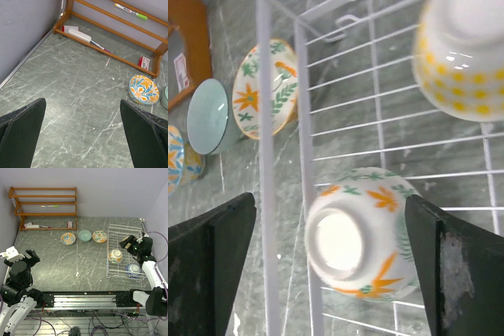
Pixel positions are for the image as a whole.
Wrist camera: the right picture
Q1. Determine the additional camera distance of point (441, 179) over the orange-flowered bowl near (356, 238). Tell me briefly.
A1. Roughly 6.3 cm.

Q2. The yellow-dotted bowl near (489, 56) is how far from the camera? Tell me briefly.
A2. 15.8 cm.

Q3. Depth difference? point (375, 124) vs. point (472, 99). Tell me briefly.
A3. Point (375, 124) is 12.1 cm farther back.

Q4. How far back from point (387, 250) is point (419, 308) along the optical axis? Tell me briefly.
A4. Around 7.1 cm deeper.

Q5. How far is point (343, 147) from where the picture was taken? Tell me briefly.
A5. The depth is 32.7 cm.

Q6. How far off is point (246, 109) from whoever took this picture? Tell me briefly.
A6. Estimated at 37.2 cm.

